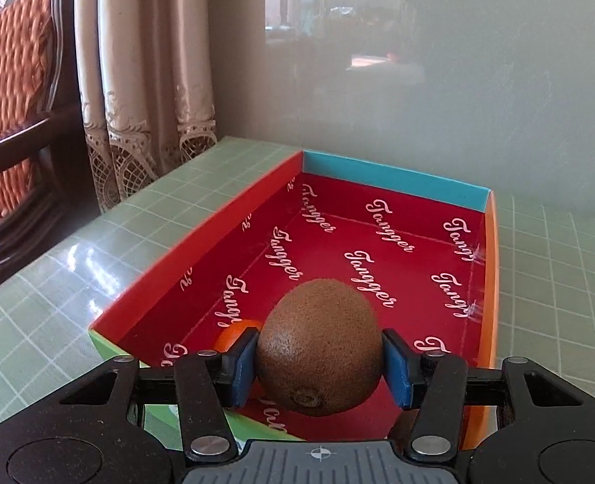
Of the green checked table at (x=44, y=301) and the brown kiwi at (x=319, y=346), the shallower in depth is the brown kiwi.
The vector from the green checked table at (x=44, y=301) to the red-lined box at (x=392, y=187) has a length of 292 mm.
Along the camera's viewing axis, the spot at pixel (x=11, y=229) is 519 mm out.
In terms of distance to the camera, between the red-lined box at (x=392, y=187) and the curtain at (x=145, y=49) the larger belongs to the curtain.
Of the pair the spot at pixel (x=514, y=303) and the spot at pixel (x=265, y=444), the one farther out is the spot at pixel (x=514, y=303).
Seen from the camera, the spot at pixel (x=243, y=73) lies at a depth of 531 mm.
Seen from the camera, of the spot at pixel (x=82, y=12) and the spot at pixel (x=118, y=281) the further one is the spot at pixel (x=82, y=12).
